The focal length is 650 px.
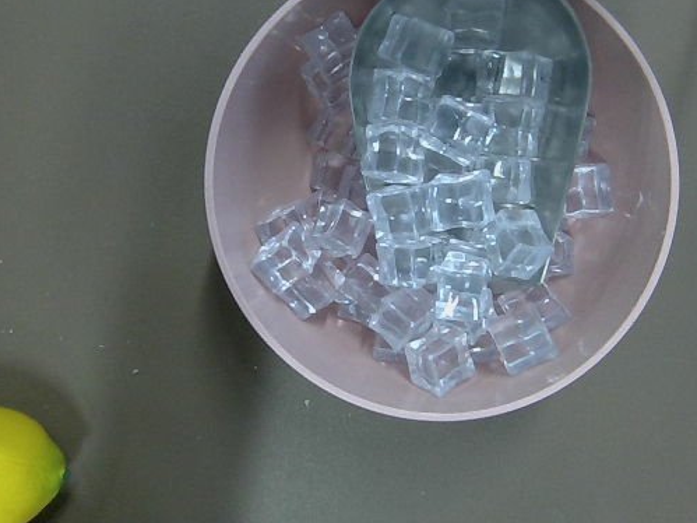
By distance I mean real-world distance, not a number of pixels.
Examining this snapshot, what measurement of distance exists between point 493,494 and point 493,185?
194 millimetres

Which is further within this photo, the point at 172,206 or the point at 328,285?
the point at 172,206

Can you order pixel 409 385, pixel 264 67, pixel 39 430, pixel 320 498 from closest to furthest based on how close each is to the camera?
pixel 264 67
pixel 409 385
pixel 39 430
pixel 320 498

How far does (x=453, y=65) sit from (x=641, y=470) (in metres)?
0.261

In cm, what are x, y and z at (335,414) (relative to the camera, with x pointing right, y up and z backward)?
(-0.7, -8.7, -37.4)

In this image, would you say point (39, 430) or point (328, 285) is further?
point (39, 430)

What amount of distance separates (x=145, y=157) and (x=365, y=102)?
14.7cm

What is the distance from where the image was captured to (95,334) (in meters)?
0.369

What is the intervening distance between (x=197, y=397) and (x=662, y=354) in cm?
26.8

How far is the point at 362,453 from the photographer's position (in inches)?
14.77

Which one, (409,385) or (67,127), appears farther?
(67,127)

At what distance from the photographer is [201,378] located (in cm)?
37.2

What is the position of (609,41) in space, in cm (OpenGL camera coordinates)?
(11.2, 9.4, -27.2)

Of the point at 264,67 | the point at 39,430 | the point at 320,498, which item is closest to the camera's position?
the point at 264,67

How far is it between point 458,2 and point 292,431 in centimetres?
24.5

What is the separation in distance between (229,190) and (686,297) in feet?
0.875

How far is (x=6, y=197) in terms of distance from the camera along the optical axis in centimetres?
36.4

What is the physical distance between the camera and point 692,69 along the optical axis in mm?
363

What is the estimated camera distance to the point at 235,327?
370 millimetres

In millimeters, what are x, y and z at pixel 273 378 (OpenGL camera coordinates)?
(-43, -66, -372)

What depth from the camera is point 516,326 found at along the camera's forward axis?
0.298 metres

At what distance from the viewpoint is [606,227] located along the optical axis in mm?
314

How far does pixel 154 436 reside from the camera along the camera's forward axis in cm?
37.3
